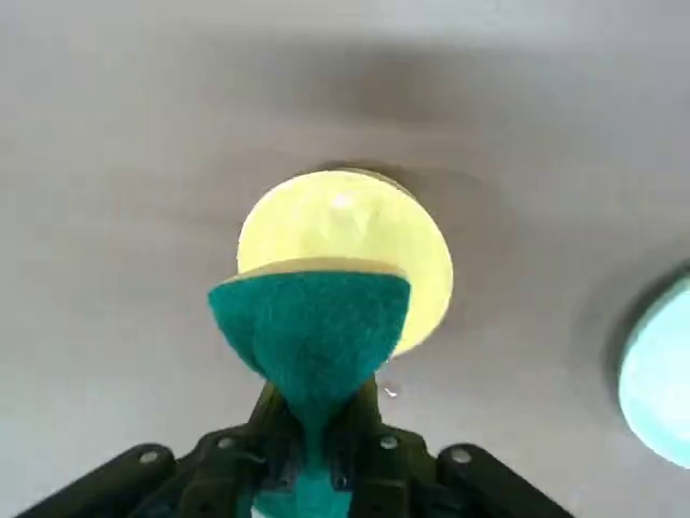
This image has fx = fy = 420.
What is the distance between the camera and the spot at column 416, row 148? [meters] 0.230
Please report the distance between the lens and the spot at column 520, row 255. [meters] 0.249
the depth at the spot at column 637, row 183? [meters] 0.219
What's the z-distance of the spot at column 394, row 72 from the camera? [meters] 0.214
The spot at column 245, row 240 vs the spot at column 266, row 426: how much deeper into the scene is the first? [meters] 0.120
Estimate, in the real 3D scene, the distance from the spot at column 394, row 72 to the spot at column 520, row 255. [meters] 0.127
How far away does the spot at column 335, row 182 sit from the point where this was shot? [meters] 0.215
